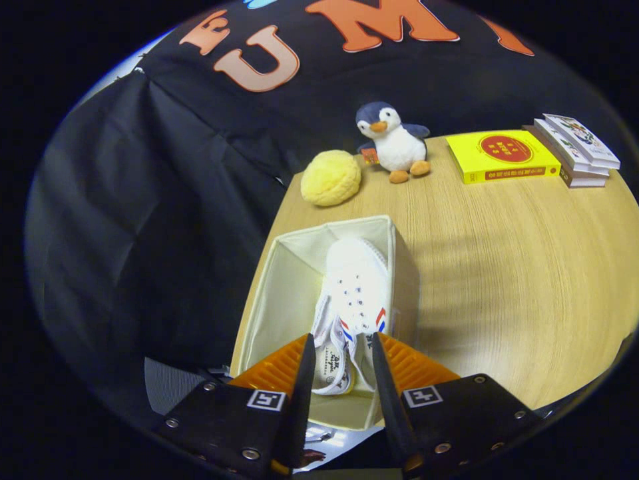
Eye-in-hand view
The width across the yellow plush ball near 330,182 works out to 14.6 cm.
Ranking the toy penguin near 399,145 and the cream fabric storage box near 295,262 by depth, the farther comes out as the toy penguin.
